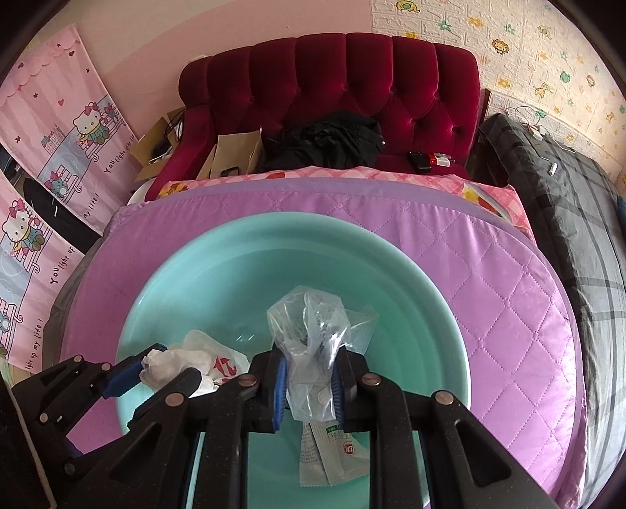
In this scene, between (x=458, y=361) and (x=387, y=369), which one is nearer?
(x=458, y=361)

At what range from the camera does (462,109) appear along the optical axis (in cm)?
63.2

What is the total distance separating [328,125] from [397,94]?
0.312m

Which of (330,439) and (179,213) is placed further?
(179,213)

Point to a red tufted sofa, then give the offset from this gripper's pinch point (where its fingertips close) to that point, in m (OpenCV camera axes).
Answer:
[352,79], offset (0.158, -0.741, 0.534)

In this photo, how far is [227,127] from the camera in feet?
2.775

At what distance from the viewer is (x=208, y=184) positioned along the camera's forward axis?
384mm

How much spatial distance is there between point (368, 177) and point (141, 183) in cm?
105.2

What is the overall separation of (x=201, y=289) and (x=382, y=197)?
0.243m

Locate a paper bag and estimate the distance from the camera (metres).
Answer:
(234,153), 0.853 metres

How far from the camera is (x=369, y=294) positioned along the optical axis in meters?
0.179

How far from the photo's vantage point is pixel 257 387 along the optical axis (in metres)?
0.076

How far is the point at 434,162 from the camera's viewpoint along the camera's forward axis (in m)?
0.793

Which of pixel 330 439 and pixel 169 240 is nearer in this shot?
pixel 330 439

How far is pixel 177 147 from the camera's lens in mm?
825

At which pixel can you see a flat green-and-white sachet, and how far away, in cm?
(332, 453), 14.9 cm

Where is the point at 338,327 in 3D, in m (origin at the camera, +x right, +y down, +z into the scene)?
(0.013, 0.024, 0.102)

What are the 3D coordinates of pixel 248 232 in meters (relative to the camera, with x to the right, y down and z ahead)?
(-0.050, -0.032, 0.191)

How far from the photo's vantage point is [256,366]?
0.090 meters

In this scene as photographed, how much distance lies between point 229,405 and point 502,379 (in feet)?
0.849

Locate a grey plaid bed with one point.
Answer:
(567, 203)
